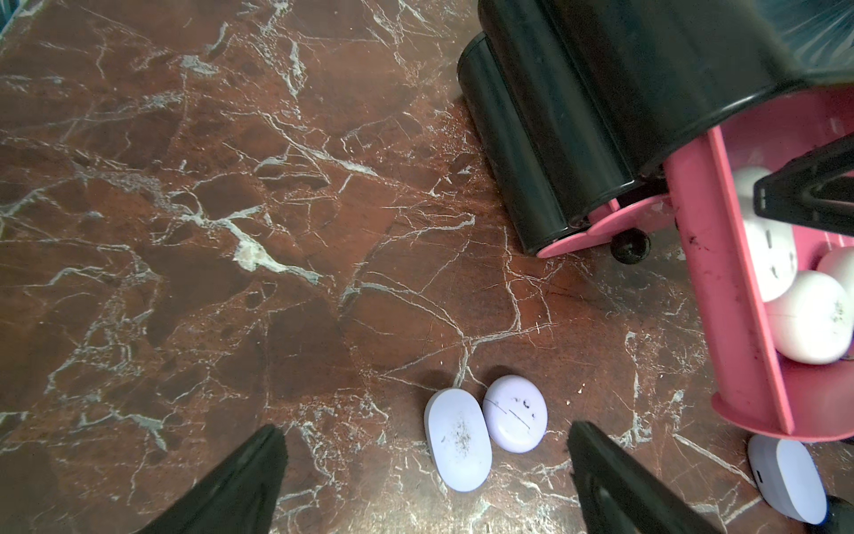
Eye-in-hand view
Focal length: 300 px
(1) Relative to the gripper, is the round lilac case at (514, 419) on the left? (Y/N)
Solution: N
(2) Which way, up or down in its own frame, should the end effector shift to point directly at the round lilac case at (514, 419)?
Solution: The gripper should go down.
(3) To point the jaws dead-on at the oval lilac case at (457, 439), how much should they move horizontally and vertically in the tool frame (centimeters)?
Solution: The gripper should go 2.0 cm right and 9.8 cm down.
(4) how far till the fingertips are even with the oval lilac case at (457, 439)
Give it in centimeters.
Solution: I'd say 6.6 cm.
